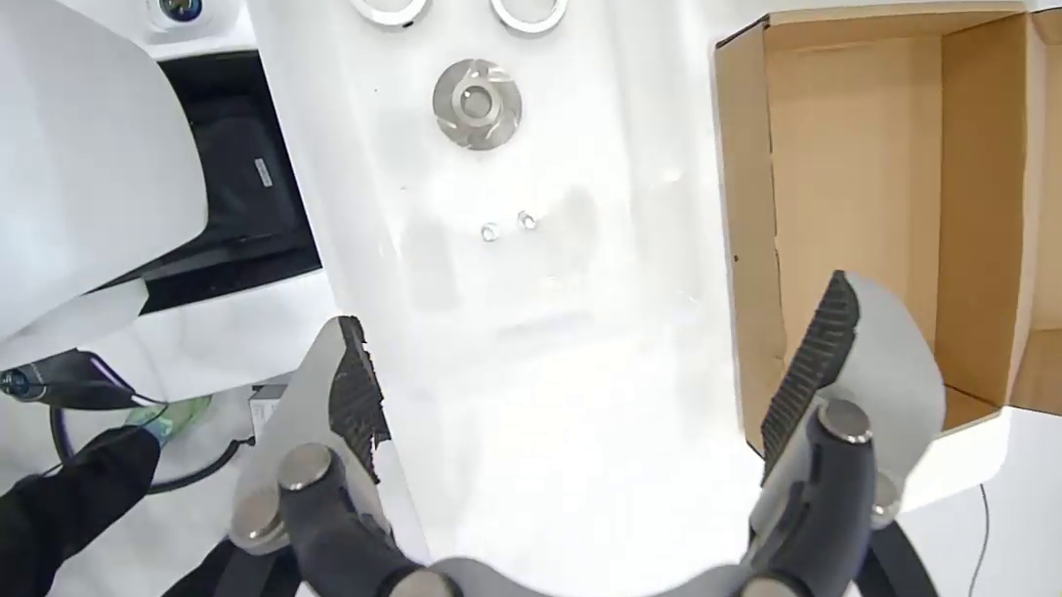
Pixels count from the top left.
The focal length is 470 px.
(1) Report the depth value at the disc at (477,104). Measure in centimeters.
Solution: Roughly 29 centimetres
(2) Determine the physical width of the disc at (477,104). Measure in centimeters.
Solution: Roughly 5 centimetres
